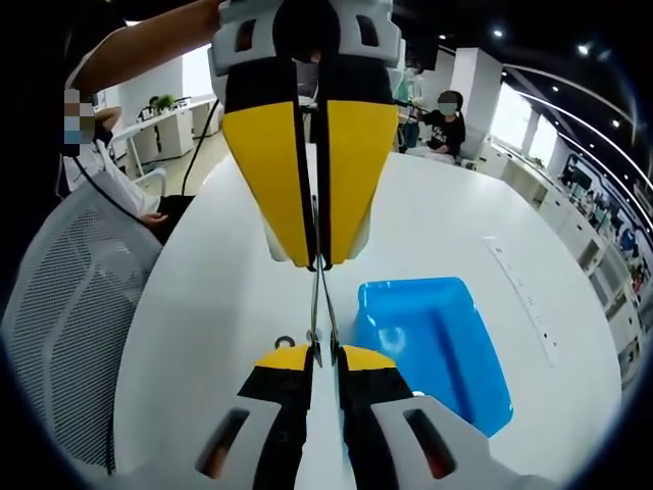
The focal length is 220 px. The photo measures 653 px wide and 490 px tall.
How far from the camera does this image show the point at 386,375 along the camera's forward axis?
2.85 inches

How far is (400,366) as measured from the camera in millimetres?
179

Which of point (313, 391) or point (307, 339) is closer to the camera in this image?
point (313, 391)

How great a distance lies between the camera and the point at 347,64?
4.6 cm

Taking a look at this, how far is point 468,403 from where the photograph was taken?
140 millimetres

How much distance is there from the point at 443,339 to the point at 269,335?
7.27 inches

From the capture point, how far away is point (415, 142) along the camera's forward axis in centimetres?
225.7

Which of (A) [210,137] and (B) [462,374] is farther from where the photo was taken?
(A) [210,137]

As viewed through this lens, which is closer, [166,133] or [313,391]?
[313,391]

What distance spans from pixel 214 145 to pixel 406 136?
2801 mm

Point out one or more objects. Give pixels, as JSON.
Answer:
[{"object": "thin metal tweezers", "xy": [314, 307]}, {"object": "grey mesh chair", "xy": [71, 307]}]

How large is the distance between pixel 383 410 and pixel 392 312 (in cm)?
17.6

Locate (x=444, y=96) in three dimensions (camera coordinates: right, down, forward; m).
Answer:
(1.040, -1.382, 1.377)

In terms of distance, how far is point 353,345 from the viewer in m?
0.197

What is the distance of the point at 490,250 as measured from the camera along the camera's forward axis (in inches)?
13.22

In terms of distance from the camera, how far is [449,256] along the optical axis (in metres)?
0.308

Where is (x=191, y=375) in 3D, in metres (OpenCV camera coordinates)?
(-0.130, 0.118, 0.147)

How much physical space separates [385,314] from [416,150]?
80.08 inches
